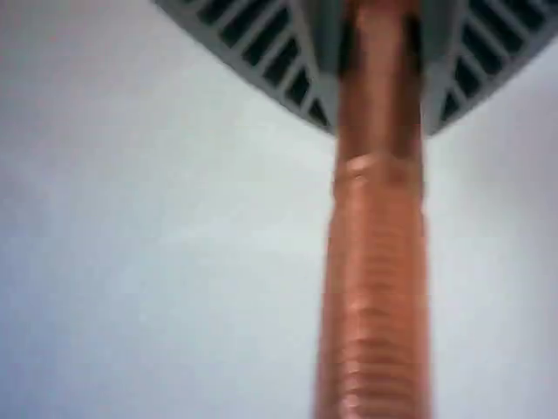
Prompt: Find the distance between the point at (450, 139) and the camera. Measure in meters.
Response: 0.166 m

